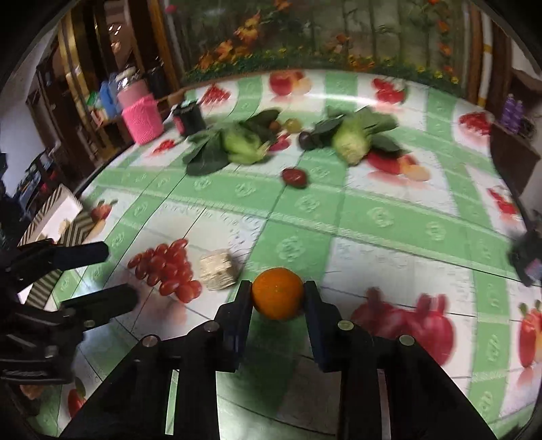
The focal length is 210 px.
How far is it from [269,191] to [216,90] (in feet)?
1.243

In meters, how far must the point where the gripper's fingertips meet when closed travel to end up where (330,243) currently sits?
0.058

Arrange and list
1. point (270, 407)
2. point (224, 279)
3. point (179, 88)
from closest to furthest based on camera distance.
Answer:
point (270, 407), point (224, 279), point (179, 88)

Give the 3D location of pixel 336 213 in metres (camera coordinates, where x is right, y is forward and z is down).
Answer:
(0.052, 0.178, -0.017)

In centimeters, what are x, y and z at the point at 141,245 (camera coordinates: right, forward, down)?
(-14.0, 18.2, 1.3)

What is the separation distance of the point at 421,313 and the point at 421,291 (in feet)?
0.058

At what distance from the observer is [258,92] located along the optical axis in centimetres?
36.9

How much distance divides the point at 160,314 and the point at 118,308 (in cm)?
5.0

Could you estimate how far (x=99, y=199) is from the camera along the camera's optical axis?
26.4 cm

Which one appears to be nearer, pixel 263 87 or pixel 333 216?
pixel 333 216

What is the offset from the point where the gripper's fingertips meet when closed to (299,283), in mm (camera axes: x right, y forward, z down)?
(11, -18, -9)

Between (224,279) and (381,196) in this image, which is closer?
(224,279)

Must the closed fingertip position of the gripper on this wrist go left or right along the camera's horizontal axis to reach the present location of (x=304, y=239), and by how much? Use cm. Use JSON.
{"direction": "right", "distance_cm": 2.1}

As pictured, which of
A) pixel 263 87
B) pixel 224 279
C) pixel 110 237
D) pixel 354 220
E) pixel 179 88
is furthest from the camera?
pixel 179 88

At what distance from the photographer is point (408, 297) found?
4.83 inches

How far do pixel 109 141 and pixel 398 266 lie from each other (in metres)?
2.332

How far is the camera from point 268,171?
228 mm

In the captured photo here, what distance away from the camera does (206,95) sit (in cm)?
41.2

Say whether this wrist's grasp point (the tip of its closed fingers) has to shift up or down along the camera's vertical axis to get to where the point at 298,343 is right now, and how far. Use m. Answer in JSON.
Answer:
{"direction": "down", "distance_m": 0.032}

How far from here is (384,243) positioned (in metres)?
0.153

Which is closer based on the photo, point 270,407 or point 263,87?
point 270,407

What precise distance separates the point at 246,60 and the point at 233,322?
1.278 meters

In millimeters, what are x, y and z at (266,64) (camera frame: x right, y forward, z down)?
(-57, 862, -922)

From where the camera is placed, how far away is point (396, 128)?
0.934ft

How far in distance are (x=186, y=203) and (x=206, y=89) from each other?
1.254 feet

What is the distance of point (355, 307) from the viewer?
0.126 m

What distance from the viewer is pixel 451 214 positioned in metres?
0.161
